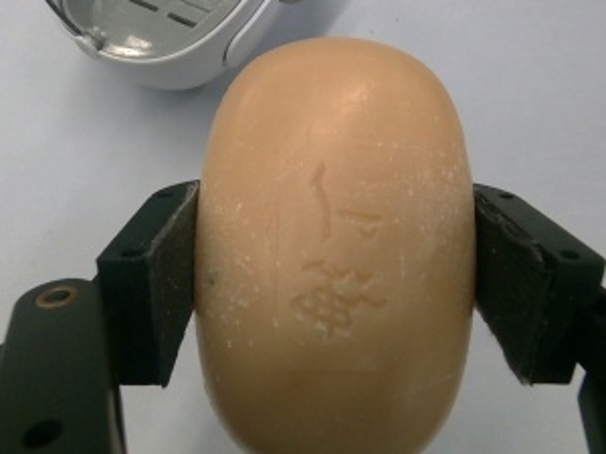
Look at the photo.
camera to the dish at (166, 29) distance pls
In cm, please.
around 16.8 centimeters

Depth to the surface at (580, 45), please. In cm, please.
around 20.8 centimeters

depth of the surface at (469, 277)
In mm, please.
around 87 millimeters

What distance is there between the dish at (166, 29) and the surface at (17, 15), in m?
around 0.102 meters

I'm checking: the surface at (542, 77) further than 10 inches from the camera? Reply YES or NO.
NO

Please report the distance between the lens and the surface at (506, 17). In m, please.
around 0.211 meters

